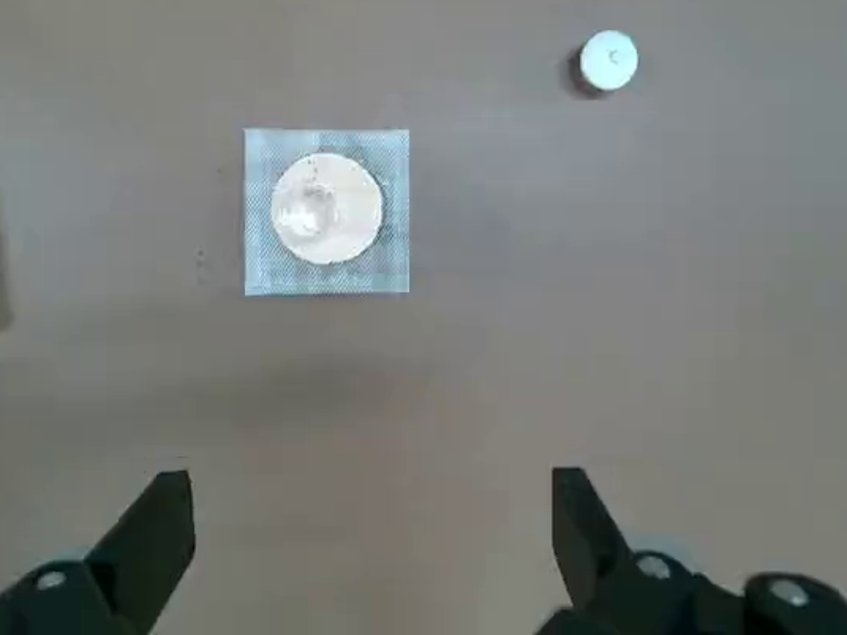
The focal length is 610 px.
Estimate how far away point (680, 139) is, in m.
0.589
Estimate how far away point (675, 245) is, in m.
0.597
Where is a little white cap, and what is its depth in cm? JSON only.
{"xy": [607, 62], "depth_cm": 55.0}
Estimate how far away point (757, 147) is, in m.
0.591
